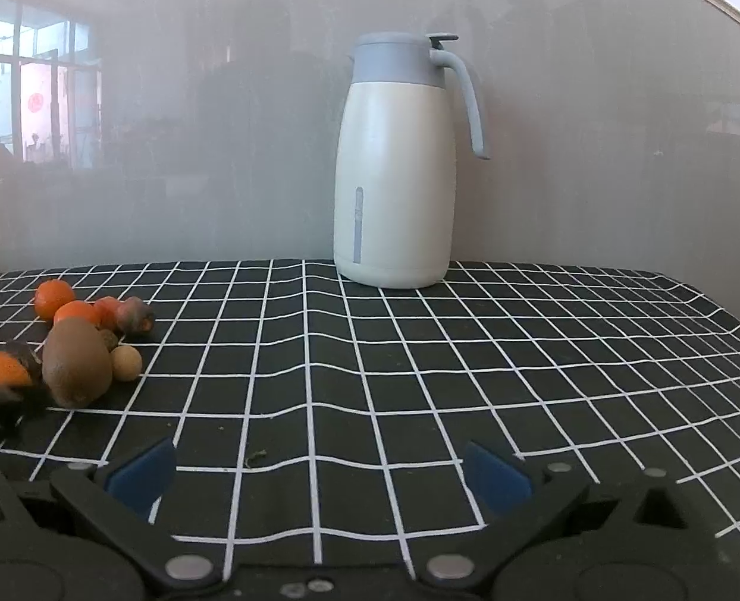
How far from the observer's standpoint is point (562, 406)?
270 mm

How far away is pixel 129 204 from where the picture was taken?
0.492 metres

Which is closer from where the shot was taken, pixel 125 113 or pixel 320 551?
pixel 320 551

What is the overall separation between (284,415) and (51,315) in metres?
0.257

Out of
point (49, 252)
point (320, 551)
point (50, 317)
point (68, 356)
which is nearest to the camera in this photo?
point (320, 551)

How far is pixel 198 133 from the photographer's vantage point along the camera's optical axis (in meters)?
0.478

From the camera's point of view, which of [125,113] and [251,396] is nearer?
[251,396]

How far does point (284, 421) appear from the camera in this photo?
9.28 inches

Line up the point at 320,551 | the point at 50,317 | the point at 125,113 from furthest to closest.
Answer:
1. the point at 125,113
2. the point at 50,317
3. the point at 320,551

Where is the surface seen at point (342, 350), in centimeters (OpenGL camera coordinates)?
(-2.0, -3.6, -32.2)

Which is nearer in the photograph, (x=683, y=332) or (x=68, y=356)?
(x=68, y=356)

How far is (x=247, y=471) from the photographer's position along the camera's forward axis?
200mm

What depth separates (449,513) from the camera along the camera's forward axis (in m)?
0.184

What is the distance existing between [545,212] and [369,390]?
0.418 m

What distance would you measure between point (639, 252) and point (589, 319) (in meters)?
0.299

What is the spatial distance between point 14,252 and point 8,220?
1.93 inches

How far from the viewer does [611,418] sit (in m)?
0.258

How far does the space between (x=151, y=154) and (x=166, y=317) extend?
245 millimetres

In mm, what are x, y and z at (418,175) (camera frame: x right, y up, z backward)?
(48, 120, -411)

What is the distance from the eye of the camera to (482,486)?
4.29 inches

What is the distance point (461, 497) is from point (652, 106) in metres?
0.651

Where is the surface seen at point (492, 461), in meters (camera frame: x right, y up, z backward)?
(0.032, -0.040, -0.106)

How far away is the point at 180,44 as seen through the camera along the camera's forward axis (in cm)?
43.4
